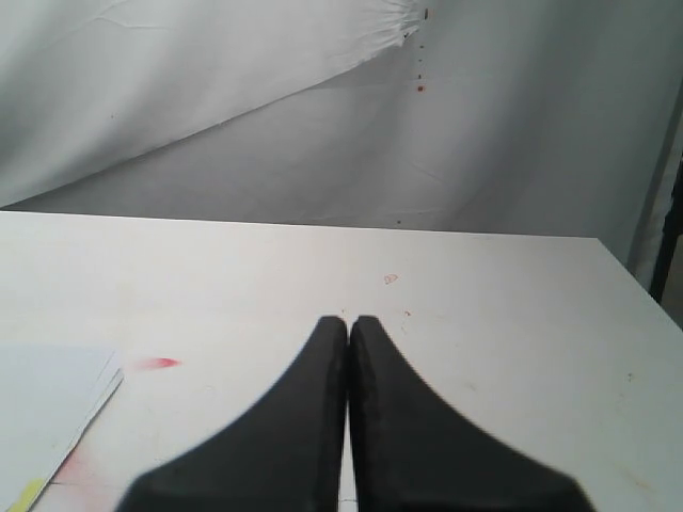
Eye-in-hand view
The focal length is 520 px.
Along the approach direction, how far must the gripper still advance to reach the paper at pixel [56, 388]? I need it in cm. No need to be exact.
Around 23 centimetres.
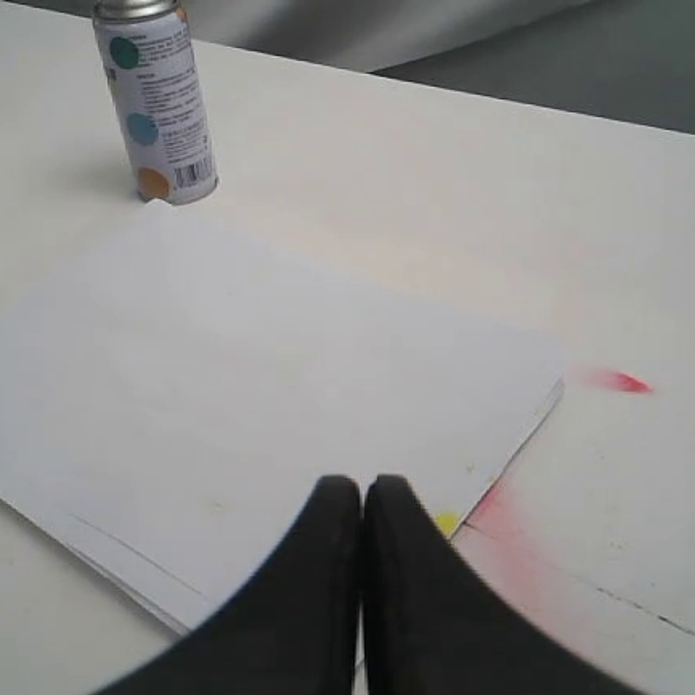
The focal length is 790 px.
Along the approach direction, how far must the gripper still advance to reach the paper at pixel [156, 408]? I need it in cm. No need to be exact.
Around 27 centimetres.
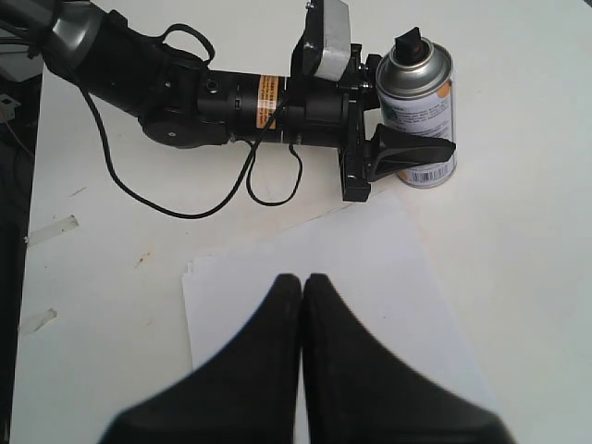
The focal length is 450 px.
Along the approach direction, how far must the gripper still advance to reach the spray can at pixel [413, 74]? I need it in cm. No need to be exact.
Around 24 centimetres.
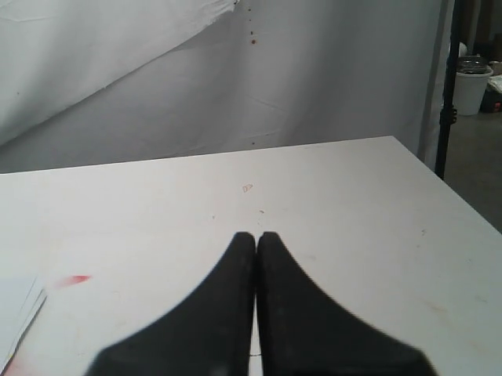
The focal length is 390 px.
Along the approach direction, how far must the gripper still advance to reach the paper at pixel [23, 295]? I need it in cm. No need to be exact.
Around 22 centimetres.
